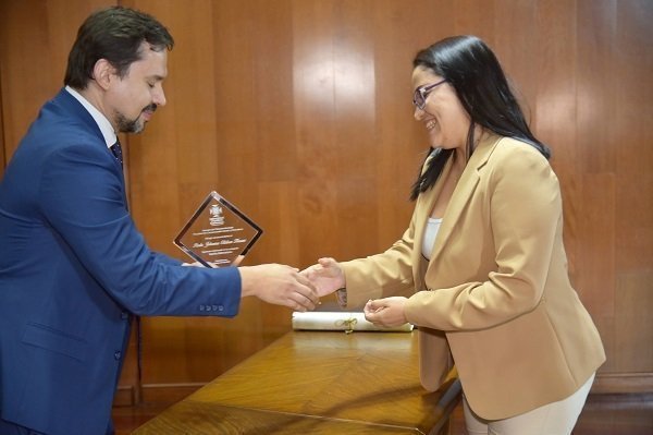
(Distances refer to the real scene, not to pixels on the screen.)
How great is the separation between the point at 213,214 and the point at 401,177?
5.96 ft

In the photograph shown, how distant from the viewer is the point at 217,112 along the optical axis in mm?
4094

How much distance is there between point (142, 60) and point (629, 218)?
318 centimetres

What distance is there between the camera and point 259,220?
4121mm

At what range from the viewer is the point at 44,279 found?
1.68 metres

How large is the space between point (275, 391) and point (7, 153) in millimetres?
2832

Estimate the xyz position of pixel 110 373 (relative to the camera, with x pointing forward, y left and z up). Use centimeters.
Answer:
(178, 57, -41)

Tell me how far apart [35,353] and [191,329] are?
8.67 feet

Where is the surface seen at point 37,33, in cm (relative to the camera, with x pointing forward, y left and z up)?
(400, 171, 109)

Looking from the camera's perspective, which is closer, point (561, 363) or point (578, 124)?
point (561, 363)

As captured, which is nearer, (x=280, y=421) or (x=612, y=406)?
(x=280, y=421)

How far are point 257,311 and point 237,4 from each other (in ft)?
6.10

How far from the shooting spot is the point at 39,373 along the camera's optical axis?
5.41ft

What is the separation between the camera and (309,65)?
4.05m

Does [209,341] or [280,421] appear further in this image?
[209,341]

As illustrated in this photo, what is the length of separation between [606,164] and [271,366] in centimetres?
261

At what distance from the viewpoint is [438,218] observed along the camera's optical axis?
2.15m

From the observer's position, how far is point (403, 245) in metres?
2.45

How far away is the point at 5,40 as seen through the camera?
4023mm

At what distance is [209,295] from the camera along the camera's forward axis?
1.88 metres

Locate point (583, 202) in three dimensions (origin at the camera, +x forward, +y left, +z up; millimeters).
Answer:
(4043, -1539, 91)

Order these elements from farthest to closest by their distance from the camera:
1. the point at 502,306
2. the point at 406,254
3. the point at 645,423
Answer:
1. the point at 645,423
2. the point at 406,254
3. the point at 502,306

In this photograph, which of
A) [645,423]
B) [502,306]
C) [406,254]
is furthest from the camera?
[645,423]
